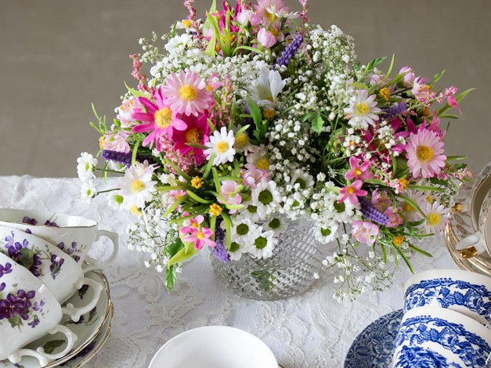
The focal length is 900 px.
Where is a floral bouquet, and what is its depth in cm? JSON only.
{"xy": [275, 146], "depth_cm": 62.4}
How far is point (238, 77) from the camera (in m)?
0.625
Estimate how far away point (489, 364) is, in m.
0.617
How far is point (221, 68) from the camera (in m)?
0.616
